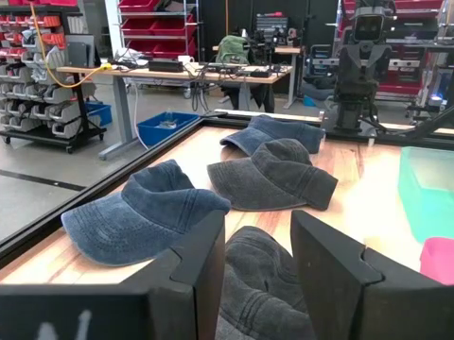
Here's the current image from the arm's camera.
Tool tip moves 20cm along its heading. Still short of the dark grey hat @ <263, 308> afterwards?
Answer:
no
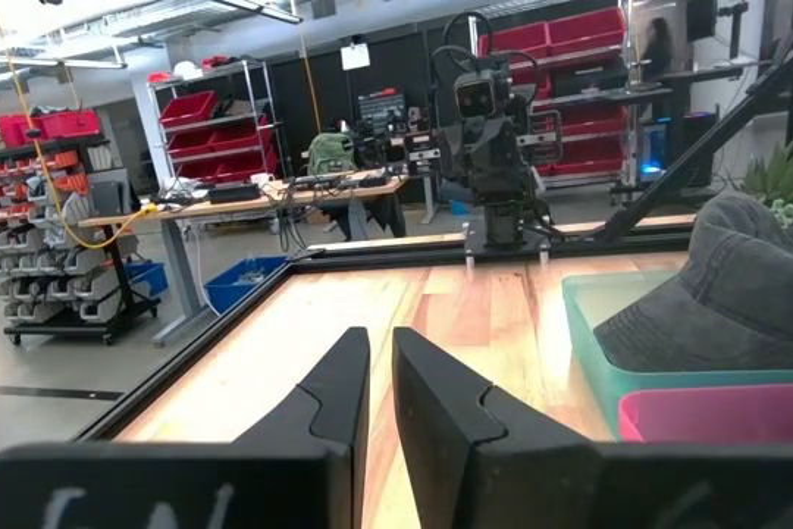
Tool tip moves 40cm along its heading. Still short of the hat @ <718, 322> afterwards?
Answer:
no
